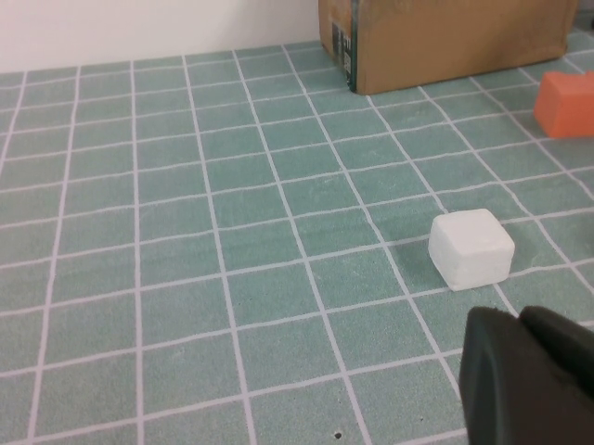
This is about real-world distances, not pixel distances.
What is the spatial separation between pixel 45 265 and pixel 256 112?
21.7 centimetres

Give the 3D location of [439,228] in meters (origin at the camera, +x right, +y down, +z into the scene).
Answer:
(0.083, -0.004, 0.320)

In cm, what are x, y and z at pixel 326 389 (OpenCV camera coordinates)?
(1.6, 7.6, 27.8)

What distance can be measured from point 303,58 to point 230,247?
272 millimetres

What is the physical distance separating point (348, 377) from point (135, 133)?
0.287 meters

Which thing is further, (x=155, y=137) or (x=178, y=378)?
(x=155, y=137)

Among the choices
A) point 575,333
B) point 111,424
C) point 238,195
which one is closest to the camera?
point 575,333

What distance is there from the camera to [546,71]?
1.661 feet

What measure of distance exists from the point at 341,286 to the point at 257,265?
54 millimetres

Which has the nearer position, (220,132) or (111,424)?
(111,424)

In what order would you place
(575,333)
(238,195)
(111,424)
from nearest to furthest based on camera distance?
(575,333)
(111,424)
(238,195)

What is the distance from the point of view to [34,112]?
1.627 ft

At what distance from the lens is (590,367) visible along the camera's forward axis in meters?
0.086

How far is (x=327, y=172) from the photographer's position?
0.412 metres

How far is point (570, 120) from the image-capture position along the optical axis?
1.375 ft

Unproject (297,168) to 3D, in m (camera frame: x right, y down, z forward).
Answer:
(0.003, -0.050, 0.419)

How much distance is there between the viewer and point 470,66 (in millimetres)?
493

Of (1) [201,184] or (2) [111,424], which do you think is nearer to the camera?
(2) [111,424]

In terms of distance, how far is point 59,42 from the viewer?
546mm

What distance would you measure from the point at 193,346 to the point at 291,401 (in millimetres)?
63

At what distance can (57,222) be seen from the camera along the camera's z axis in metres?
0.384

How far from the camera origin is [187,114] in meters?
0.485

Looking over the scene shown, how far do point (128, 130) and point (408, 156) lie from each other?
0.754 feet
